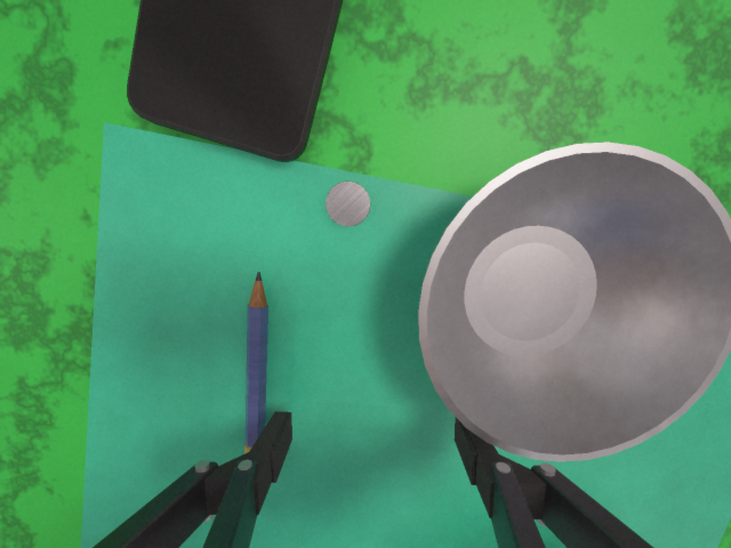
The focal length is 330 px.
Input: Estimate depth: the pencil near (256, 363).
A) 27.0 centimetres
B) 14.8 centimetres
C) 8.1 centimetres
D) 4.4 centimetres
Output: B
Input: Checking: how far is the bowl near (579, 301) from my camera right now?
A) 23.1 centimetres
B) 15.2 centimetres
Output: B
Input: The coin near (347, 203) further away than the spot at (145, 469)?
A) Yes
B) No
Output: B
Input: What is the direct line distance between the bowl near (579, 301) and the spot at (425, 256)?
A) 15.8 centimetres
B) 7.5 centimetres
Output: B
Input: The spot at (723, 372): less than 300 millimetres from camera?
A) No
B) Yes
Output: B
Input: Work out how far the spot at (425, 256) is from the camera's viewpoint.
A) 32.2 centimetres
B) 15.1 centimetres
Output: B
